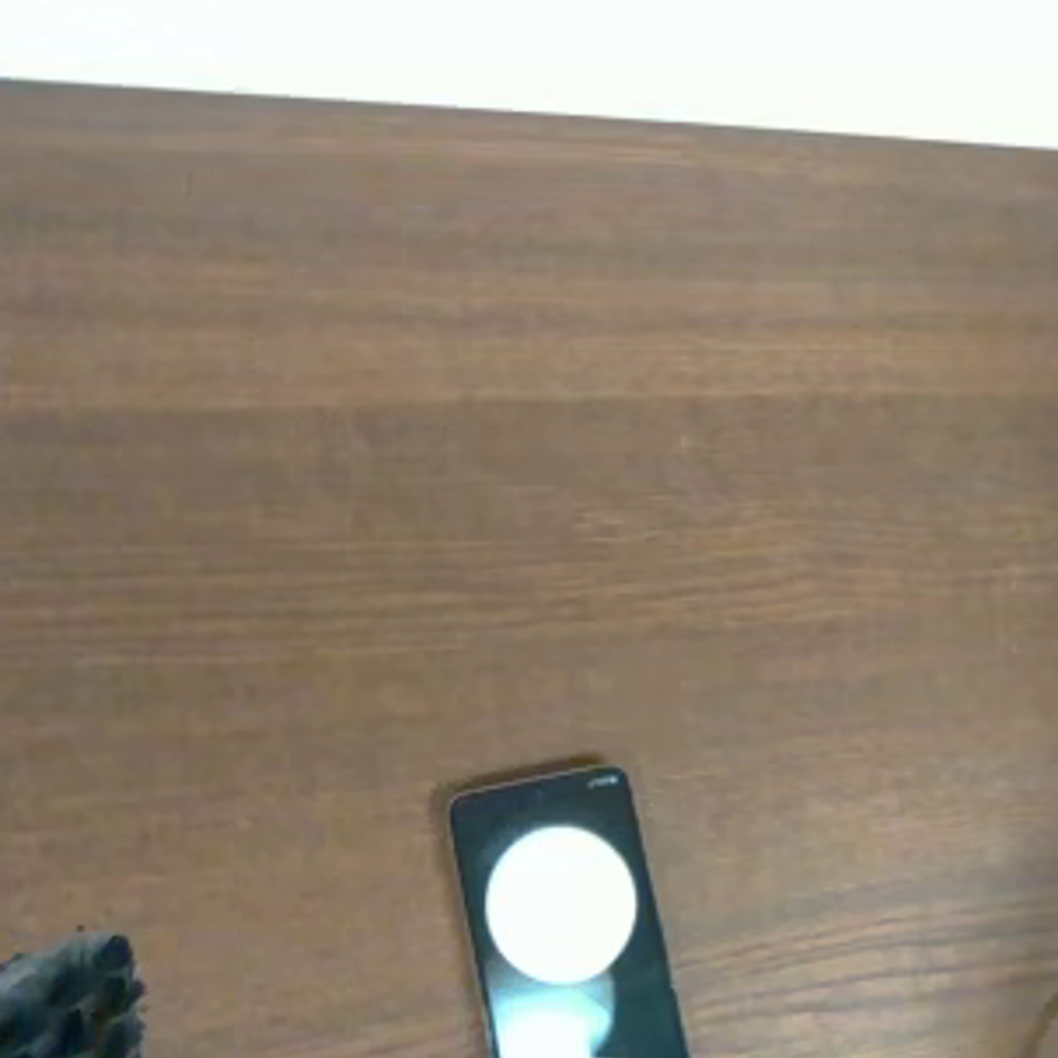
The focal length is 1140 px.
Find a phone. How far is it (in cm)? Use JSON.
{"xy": [553, 871], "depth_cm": 42.7}
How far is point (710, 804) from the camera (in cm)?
45.9
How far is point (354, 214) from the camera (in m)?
0.487
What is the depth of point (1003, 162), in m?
0.610
